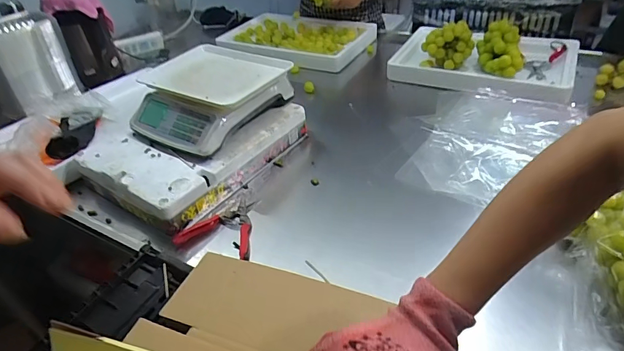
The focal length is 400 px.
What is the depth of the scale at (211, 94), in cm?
86.2
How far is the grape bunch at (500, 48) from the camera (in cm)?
102.2
